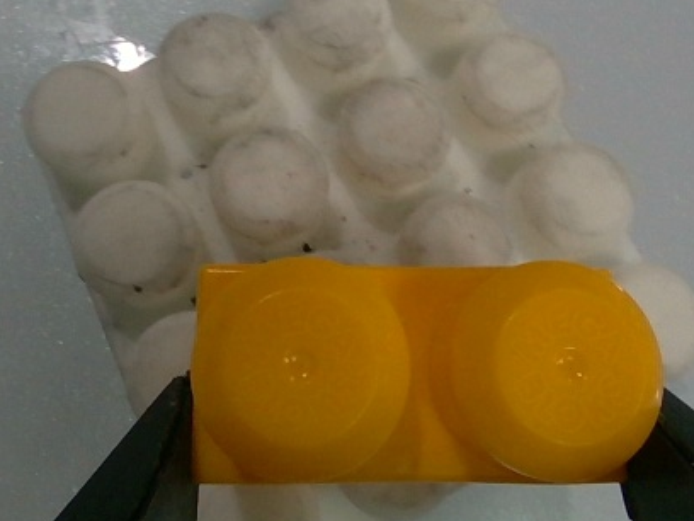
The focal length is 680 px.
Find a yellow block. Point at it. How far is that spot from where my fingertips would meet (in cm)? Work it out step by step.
Where the fingertips would meet: at (382, 369), depth: about 10.2 cm
Yellow block: at (341, 373), depth: about 8.2 cm
Forward = object depth - fingertip depth = 8.2 - 10.2 = -2.0 cm
Right of the fingertips: about -0.7 cm
Down from the fingertips: about -0.4 cm
Distance = sqrt(forward^2 + right^2 + down^2) = sqrt((-2.0)^2 + (-0.7)^2 + (-0.4)^2) = 2.2 cm
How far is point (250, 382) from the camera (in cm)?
8.2
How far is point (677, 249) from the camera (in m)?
0.20
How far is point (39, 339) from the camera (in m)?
0.17
